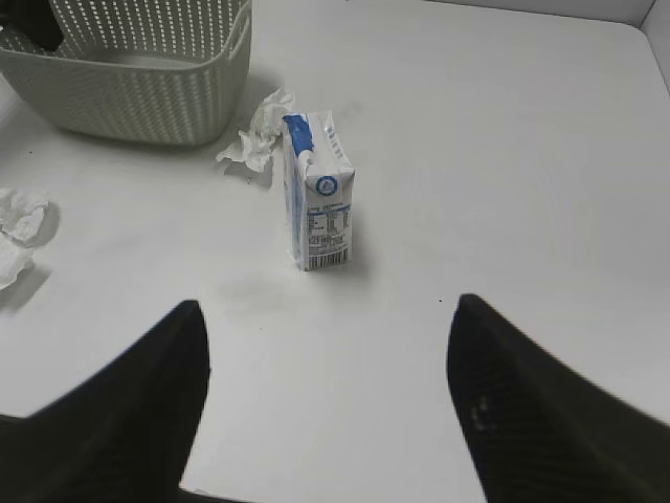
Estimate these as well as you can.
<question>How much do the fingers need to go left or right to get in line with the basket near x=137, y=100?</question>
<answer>15.4 centimetres to the left</answer>
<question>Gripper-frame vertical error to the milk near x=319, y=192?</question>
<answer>3.6 centimetres down</answer>
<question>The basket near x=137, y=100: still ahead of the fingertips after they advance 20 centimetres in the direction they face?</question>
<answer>yes</answer>
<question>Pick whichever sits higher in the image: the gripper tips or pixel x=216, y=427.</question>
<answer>the gripper tips</answer>
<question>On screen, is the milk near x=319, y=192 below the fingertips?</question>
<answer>no</answer>
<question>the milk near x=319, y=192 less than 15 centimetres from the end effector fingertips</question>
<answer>no</answer>
